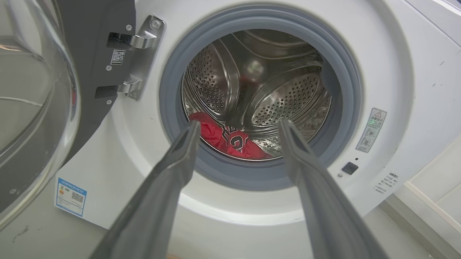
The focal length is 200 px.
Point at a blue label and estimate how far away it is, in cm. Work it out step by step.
Location: (71, 196)
Edge pixels: (56, 191), (84, 204)
Apparent span = sqrt((84 - 56)^2 + (204 - 191)^2) = 31 px
True span ≈ 7.1 cm
Distance = focal length * true span / apparent span = 200 * 7.1 / 31 = 45.8 cm
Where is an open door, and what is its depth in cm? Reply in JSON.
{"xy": [22, 94], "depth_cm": 18.9}
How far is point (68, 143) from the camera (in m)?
0.17
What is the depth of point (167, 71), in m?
0.32
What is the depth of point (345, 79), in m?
0.30
